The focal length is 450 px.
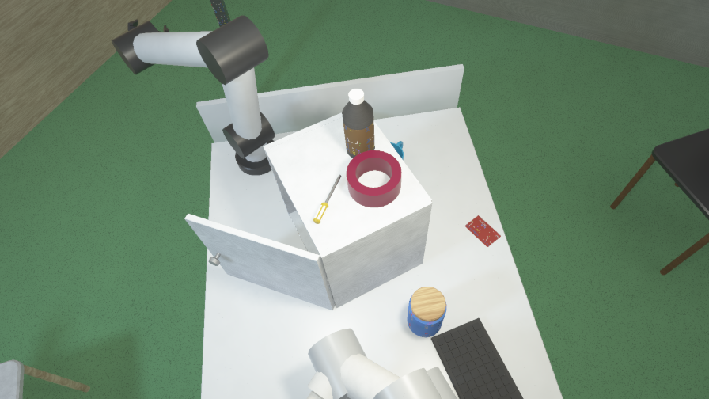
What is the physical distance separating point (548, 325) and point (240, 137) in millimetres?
1582

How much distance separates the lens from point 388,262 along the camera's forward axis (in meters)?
1.088

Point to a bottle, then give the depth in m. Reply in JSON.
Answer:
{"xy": [358, 124], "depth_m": 0.920}

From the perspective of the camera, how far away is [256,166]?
4.503ft

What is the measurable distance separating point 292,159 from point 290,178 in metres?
0.052

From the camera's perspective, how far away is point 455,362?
1060mm

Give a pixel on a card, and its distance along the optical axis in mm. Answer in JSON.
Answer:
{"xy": [483, 231], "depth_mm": 1248}

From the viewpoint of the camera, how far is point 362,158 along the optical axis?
0.961 metres

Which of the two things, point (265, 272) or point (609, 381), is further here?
point (609, 381)

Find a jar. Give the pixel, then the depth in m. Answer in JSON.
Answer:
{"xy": [426, 311], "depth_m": 1.006}

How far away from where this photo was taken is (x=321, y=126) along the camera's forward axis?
3.544 feet

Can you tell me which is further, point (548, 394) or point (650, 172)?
point (650, 172)

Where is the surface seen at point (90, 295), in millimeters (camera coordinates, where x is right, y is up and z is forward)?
(-1298, -473, 2232)

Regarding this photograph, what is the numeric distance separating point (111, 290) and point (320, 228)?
1.768 metres

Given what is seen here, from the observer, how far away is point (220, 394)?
1.067 metres

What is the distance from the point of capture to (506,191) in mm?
2397

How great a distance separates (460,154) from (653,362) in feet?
4.425

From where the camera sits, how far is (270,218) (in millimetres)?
1313

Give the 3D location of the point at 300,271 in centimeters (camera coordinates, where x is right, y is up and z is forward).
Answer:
(-11.8, -15.5, 98.3)

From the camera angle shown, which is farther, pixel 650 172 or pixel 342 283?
pixel 650 172
